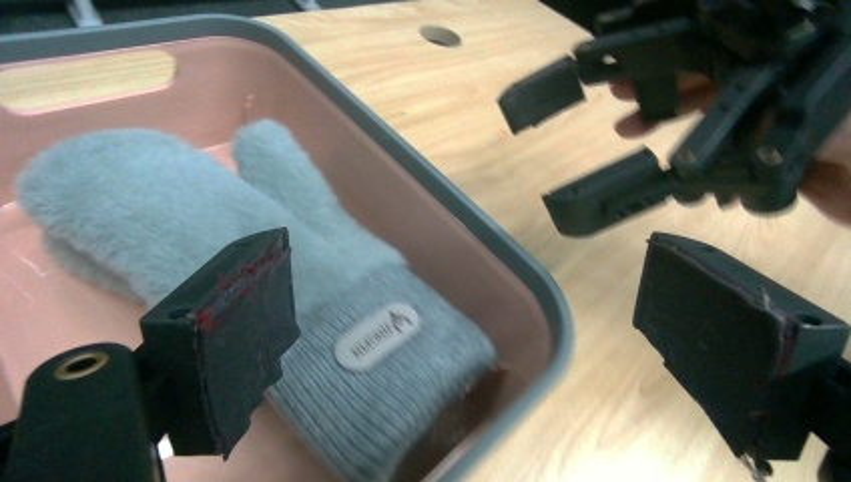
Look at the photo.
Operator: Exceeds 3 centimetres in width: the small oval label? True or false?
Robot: False.
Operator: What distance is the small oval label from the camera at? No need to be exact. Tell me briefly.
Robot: The small oval label has a depth from the camera of 16 centimetres.
